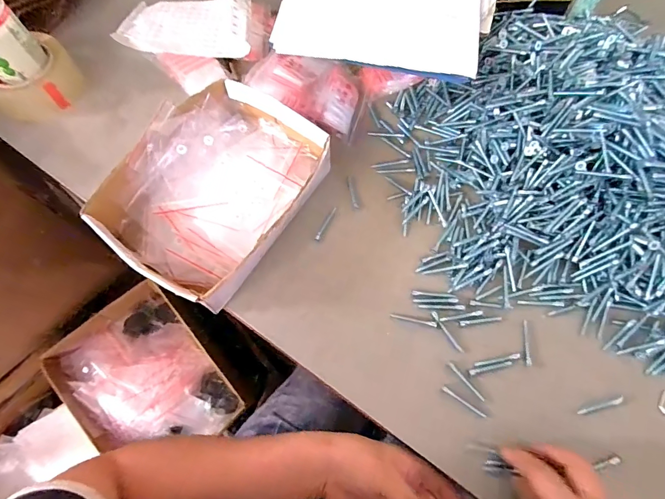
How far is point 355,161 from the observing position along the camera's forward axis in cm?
48.2

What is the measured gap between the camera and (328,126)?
488 mm

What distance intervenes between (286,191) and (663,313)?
1.370 feet

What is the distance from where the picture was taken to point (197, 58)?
519 millimetres

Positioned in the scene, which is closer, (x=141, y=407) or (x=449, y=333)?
(x=449, y=333)

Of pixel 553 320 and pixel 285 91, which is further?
pixel 285 91

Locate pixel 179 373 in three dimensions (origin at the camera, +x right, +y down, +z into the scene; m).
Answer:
(-0.292, 0.237, 0.719)

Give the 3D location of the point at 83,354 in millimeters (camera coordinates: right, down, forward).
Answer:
(-479, 201, 721)

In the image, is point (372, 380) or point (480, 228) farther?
point (480, 228)

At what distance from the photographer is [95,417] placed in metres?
0.69

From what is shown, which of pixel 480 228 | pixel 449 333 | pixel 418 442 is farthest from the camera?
pixel 480 228

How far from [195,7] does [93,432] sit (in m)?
0.74

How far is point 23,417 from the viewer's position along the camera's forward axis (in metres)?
0.78

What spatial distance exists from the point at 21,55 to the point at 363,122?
424 millimetres

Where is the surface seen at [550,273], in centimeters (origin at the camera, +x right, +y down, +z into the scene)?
(24.5, 2.6, 42.5)

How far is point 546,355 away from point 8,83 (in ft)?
2.30

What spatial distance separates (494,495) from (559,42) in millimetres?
507

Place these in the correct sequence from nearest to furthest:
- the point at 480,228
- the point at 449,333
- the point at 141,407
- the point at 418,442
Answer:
1. the point at 418,442
2. the point at 449,333
3. the point at 480,228
4. the point at 141,407

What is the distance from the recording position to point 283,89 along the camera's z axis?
0.48 meters

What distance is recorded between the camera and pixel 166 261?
410 millimetres

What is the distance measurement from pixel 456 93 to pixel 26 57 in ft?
1.78

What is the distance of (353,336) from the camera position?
425mm

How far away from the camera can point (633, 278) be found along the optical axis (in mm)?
400
